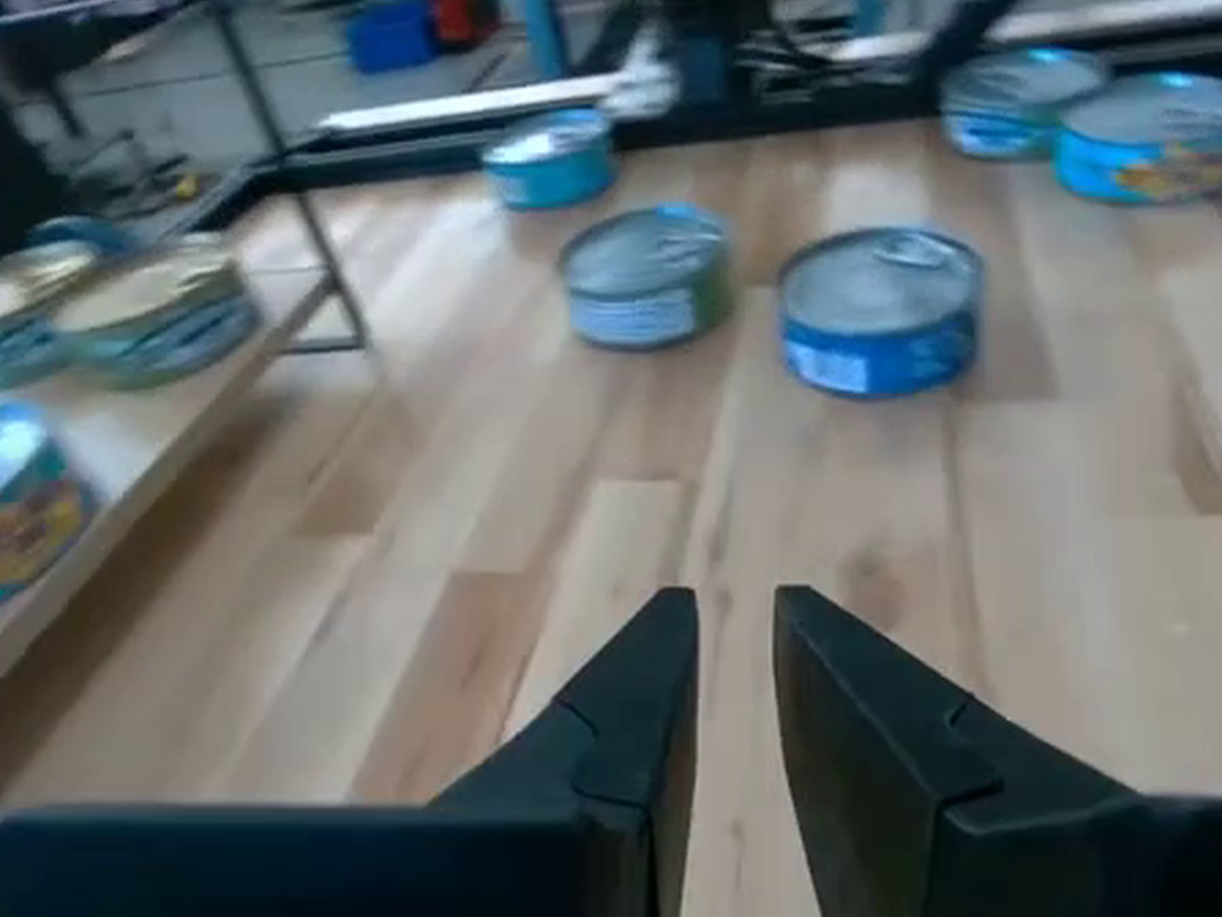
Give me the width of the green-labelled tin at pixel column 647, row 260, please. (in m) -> About 0.075 metres across.
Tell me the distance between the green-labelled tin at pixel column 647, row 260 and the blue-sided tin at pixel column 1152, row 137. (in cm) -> I'd say 25.2 centimetres.
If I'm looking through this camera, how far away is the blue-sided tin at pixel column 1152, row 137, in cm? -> Approximately 42.4 centimetres.
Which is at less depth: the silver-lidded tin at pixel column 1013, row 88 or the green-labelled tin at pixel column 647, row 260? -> That would be the green-labelled tin.
